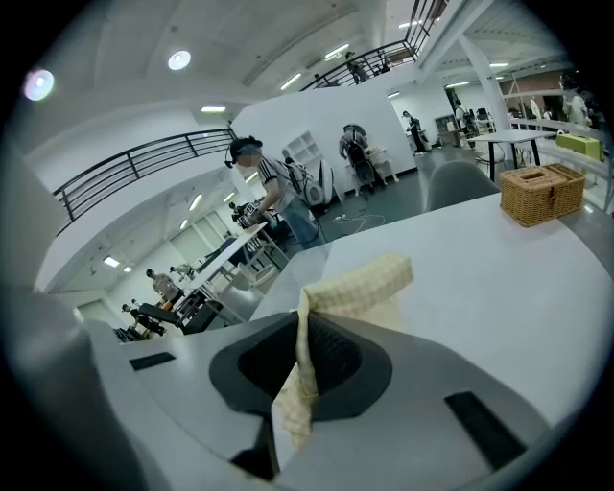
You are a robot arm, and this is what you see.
Prompt: Find the distance between the point at x=389, y=125 and the camera.
Response: 2.37 m

Prompt: Checking: how far is the point at x=220, y=142 from my camera right now?
Response: 3.35 m

Prompt: The point at x=282, y=208 closer than the point at x=387, y=180?
Response: Yes

Prompt: Pick the farther one: the point at x=208, y=306 or the point at x=225, y=145.
Response: The point at x=225, y=145

